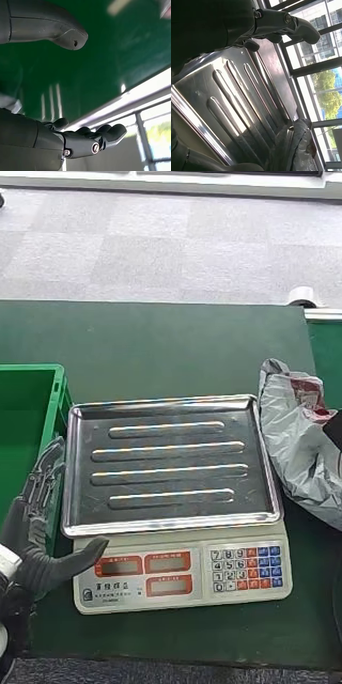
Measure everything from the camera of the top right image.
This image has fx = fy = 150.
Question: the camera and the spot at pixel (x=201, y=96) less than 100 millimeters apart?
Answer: no

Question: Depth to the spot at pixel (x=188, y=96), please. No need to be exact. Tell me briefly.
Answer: Somewhere near 201 millimeters.

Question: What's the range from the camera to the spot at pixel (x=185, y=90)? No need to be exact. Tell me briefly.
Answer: 199 millimeters, roughly.

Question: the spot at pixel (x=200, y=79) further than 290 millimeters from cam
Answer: no

